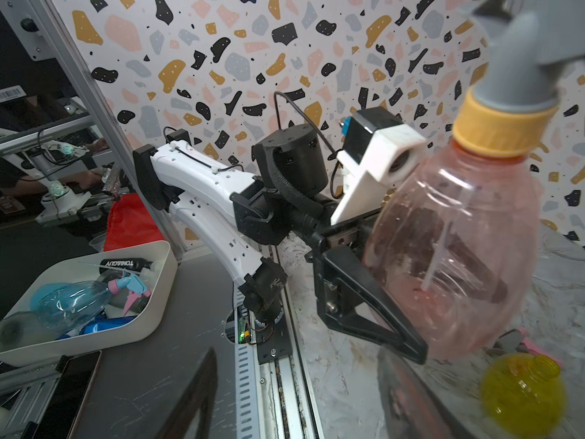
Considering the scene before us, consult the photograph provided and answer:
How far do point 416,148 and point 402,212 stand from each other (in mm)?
49

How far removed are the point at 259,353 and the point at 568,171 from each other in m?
0.835

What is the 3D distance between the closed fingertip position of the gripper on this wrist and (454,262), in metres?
0.085

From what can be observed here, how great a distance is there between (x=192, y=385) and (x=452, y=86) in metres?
0.896

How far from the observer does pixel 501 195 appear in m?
0.099

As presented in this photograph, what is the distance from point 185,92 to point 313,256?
55.7 cm

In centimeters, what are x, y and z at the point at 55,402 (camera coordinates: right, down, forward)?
(-46.9, 33.7, 49.8)

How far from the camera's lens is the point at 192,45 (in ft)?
1.770

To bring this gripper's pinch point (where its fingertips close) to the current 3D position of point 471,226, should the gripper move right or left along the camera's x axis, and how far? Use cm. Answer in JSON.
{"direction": "right", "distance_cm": 7.7}

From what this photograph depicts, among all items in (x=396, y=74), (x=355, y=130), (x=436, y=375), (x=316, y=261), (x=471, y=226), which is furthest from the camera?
(x=396, y=74)

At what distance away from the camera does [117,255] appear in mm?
714

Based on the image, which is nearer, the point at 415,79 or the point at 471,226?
the point at 471,226

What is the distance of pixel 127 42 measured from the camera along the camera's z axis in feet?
1.678

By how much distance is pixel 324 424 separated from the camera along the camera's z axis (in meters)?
0.409

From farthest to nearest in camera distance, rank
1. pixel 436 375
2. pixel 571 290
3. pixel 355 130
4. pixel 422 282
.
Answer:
pixel 571 290 → pixel 436 375 → pixel 355 130 → pixel 422 282

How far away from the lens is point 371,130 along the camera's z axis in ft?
0.526

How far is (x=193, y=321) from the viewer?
592 millimetres

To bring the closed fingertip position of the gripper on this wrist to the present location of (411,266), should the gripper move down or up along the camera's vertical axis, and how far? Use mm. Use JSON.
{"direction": "up", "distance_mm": 26}

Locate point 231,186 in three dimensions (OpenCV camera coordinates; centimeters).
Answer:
(-7.7, -3.9, 31.1)

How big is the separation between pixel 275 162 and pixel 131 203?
68.9 centimetres

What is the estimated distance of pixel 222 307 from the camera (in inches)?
23.93

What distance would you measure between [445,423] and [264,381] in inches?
19.10

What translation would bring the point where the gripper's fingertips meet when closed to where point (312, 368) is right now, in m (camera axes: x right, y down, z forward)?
(0.036, 0.219, 0.380)

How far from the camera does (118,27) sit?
49.7cm

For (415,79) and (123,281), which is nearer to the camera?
(123,281)

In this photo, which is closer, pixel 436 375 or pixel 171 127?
pixel 436 375

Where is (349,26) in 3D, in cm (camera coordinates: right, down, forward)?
(13.7, -43.0, 58.2)
